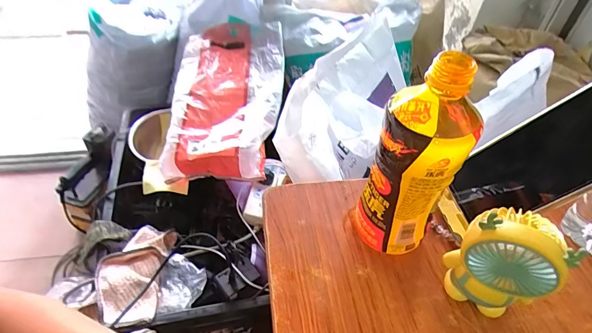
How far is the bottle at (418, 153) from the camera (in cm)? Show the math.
Endpoints: (471, 56), (364, 242)
Physical size ≈ 18.6 cm
Size in pixels = √((471 − 364)² + (242 − 56)²) = 215 px
Focal length ≈ 360 px
Depth = focal length × physical size / size in pixels = 360 × 18.6 / 215 = 31.1 cm
